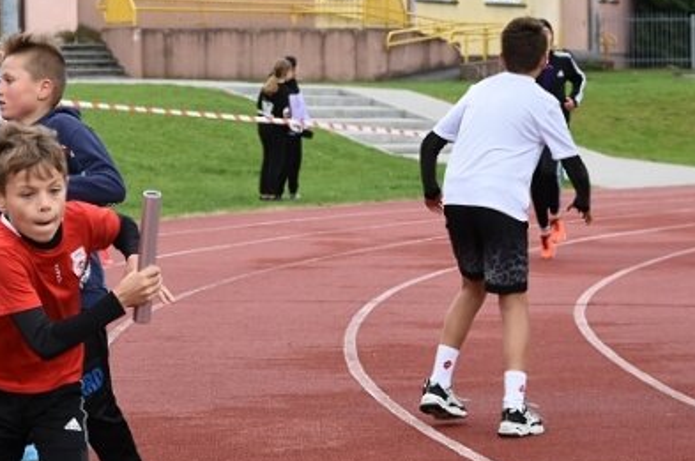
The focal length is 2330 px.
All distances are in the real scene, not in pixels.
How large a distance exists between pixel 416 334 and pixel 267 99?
13981mm

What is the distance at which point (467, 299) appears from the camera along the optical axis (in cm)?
1121

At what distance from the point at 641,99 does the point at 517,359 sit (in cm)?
3574

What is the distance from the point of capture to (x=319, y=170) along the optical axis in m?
33.7

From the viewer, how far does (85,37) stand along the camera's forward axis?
45182 millimetres

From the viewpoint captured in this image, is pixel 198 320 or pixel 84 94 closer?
pixel 198 320

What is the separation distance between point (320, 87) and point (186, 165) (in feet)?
33.6

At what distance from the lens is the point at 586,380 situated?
12.8m

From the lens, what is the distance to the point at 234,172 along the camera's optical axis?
32573mm

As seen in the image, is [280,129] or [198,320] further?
[280,129]

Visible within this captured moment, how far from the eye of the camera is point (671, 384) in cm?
1261

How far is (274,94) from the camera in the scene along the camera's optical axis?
28859 millimetres

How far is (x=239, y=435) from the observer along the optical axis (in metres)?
10.8

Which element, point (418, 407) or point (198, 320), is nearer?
point (418, 407)

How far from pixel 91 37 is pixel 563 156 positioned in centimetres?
3503

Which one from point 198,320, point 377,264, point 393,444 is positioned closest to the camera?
point 393,444

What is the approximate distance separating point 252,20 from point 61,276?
41.0m

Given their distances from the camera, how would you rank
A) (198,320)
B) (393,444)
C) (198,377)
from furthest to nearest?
(198,320) → (198,377) → (393,444)

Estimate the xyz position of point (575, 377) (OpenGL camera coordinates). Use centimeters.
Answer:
(127, -82, -1301)

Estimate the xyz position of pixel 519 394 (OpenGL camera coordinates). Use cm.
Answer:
(79, -76, -1074)

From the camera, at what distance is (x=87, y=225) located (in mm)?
7105

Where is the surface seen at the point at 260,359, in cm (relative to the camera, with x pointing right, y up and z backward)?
(-51, -76, -1370)

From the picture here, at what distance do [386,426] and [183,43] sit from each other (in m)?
34.4
